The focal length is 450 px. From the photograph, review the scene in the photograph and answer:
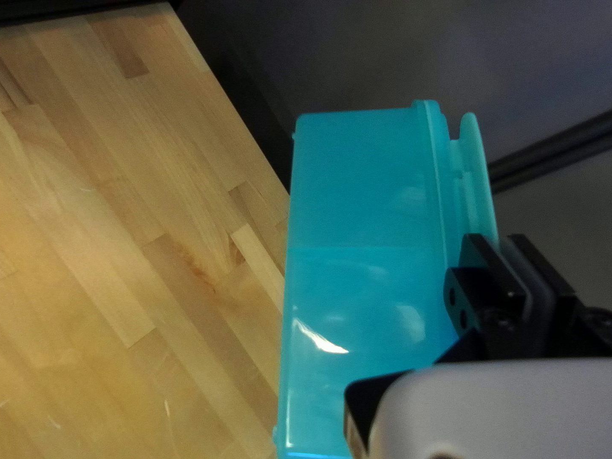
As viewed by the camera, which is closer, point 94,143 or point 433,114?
point 433,114

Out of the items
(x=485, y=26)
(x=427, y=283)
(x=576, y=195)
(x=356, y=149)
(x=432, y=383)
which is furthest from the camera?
(x=576, y=195)

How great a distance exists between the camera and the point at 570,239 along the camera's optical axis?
0.547 meters

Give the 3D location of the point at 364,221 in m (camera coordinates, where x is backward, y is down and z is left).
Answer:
(-0.173, -0.003, -0.023)

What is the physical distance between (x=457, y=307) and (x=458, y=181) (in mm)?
55

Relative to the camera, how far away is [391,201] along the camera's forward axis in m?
0.174

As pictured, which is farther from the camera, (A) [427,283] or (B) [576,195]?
(B) [576,195]

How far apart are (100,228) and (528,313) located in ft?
1.123

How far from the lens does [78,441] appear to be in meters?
0.317

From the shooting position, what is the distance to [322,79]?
0.600 m

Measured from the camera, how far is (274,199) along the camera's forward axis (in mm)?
504

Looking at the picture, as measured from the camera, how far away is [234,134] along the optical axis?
0.493 metres

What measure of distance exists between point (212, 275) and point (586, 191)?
0.434 meters

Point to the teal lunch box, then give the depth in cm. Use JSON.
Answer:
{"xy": [357, 213], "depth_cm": 17.5}

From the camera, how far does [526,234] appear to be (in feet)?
1.882

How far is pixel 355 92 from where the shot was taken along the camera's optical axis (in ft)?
1.934

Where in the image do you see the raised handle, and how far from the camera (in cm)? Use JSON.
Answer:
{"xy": [474, 162], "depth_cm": 16.6}

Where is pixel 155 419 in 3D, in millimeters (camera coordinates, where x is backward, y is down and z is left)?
(-354, 152, 120)

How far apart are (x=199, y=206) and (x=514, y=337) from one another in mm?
368
